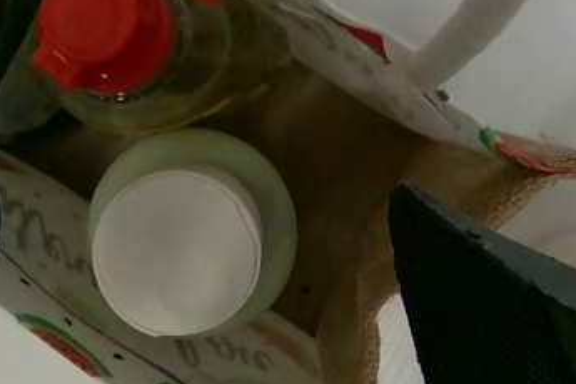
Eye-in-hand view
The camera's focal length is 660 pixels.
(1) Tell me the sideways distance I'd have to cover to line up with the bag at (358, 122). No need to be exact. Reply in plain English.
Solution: About 0.08 m right, I think.
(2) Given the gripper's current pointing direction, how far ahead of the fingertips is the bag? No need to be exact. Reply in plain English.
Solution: About 0.12 m, forward only.
